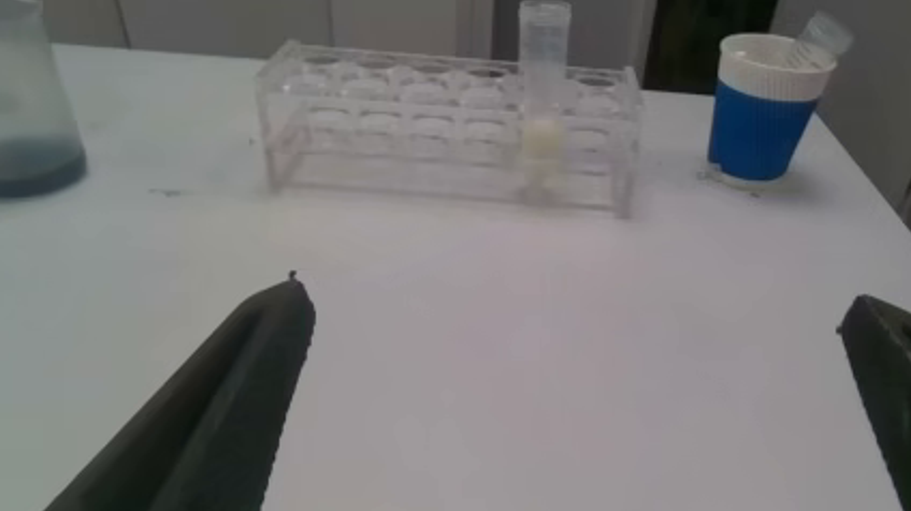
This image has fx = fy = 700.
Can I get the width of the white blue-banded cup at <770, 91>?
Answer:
6.3 centimeters
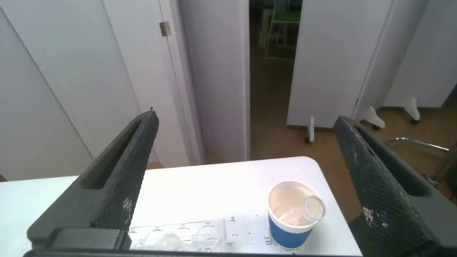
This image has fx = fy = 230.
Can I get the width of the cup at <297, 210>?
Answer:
6.9 centimeters
